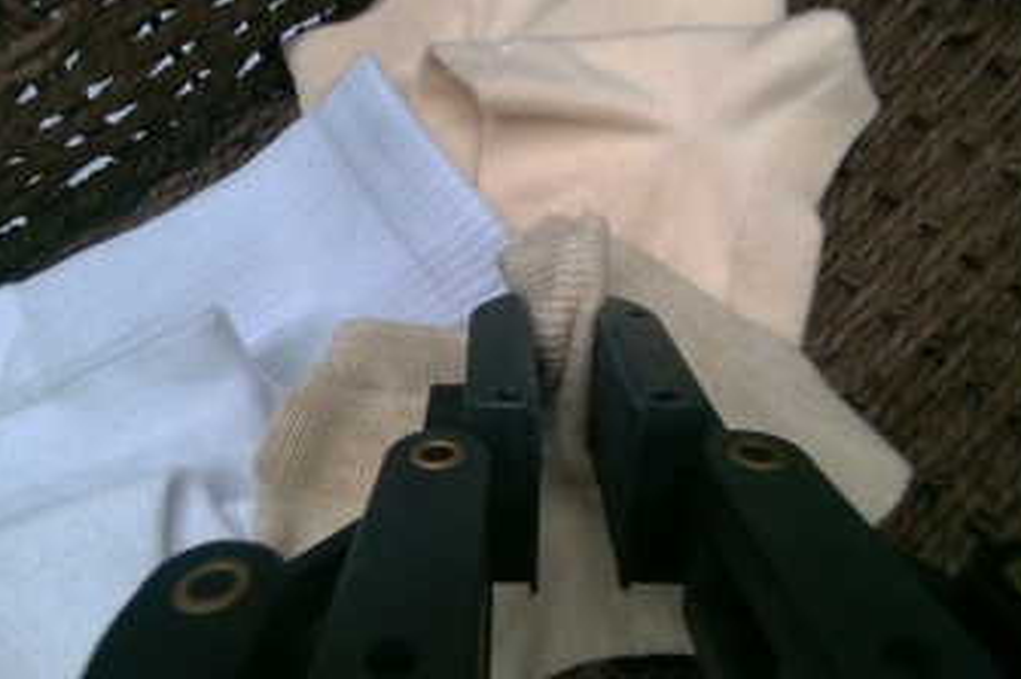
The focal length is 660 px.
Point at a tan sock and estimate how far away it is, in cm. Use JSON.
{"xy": [678, 129], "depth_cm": 14.3}
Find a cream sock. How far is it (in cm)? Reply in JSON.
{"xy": [739, 363], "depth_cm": 10.9}
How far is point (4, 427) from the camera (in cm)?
12.6
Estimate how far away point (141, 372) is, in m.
0.12
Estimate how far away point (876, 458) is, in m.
0.10
